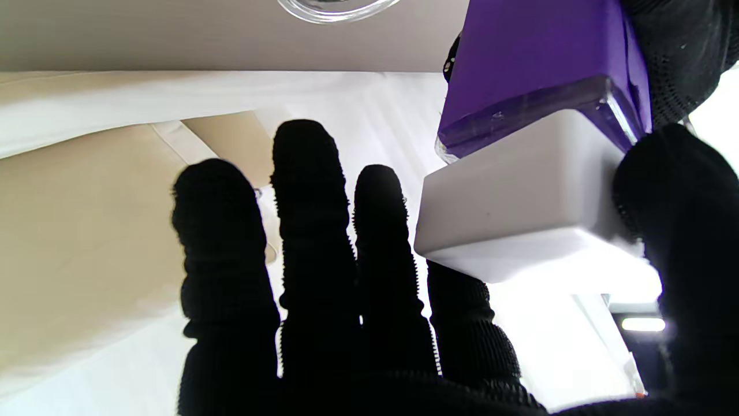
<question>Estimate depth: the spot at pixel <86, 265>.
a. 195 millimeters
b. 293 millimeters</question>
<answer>b</answer>
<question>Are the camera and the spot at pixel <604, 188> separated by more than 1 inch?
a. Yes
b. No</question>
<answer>a</answer>
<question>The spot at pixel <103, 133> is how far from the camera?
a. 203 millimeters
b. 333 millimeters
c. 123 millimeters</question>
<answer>b</answer>
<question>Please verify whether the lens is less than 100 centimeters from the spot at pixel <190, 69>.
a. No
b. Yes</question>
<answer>b</answer>
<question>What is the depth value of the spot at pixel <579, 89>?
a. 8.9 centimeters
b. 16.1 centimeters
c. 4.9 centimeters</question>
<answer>a</answer>
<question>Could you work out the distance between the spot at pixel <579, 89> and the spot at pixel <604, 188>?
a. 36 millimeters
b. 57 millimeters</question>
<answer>a</answer>
